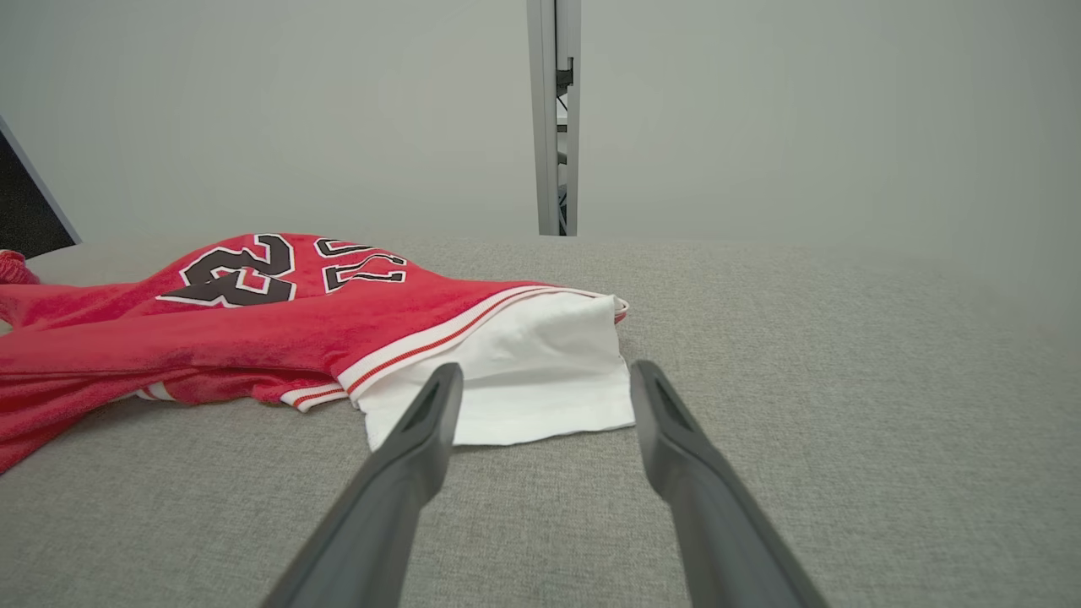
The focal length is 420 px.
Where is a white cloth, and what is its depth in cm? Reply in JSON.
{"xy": [545, 389], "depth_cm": 21.7}
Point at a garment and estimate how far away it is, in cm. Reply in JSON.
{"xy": [283, 317], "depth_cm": 22.2}
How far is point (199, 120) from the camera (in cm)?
66.5
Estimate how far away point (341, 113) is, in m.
0.640
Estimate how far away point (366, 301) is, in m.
0.233
